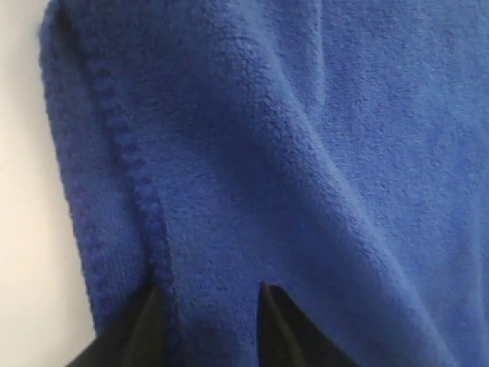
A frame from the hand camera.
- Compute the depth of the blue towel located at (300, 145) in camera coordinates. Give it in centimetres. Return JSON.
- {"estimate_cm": 11}
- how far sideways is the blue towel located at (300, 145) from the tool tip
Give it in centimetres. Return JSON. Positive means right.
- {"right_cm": 2}
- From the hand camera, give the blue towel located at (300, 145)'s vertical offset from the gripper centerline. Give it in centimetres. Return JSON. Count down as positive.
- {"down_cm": -5}
